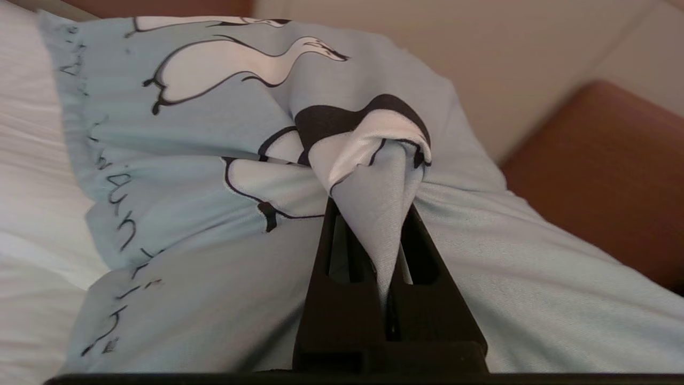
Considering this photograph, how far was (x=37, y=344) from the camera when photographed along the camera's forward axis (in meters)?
0.469

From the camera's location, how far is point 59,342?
18.93 inches

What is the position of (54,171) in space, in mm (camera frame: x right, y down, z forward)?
(-432, -30, 514)

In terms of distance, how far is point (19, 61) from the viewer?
0.619m

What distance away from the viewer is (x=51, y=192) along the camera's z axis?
1.618 ft

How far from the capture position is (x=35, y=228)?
1.592 ft

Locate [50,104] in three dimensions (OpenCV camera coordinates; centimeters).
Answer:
(-49.9, -14.9, 58.6)

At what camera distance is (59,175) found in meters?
0.513

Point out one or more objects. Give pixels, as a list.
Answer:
- brown headboard (603, 170)

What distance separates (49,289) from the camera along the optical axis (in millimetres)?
503

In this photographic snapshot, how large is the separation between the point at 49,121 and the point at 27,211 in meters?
0.170

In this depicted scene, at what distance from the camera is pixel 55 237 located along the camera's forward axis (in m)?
0.488
